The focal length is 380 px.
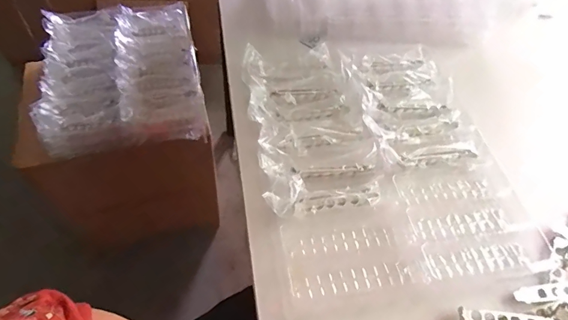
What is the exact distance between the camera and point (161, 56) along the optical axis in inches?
36.82

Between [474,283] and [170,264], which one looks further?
[170,264]

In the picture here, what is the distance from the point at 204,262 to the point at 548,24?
1127mm

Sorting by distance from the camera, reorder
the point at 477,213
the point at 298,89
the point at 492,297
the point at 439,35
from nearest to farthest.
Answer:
the point at 492,297
the point at 477,213
the point at 298,89
the point at 439,35

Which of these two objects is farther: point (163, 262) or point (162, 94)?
point (163, 262)

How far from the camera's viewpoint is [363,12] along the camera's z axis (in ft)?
2.38

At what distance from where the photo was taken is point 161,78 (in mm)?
891

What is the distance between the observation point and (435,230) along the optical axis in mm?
511

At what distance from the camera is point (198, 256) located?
1.23 meters

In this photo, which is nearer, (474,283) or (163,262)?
(474,283)

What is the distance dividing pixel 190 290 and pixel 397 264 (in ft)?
3.04

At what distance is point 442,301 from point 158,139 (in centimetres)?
66.5

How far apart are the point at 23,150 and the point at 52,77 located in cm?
17.1

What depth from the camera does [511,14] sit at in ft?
2.79

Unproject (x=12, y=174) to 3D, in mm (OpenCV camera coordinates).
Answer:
(-591, 32, 827)

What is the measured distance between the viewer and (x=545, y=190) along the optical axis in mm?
574

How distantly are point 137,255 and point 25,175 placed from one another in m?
0.41

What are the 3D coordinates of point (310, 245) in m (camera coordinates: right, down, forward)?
(0.033, 0.109, 0.485)

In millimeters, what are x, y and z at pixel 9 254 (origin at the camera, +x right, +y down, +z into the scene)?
(-679, 235, 934)

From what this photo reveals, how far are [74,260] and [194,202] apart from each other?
0.36 m

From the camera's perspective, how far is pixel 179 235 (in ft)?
3.80

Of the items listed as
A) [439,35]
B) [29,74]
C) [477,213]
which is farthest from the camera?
[29,74]

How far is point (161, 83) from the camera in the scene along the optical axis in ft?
2.90
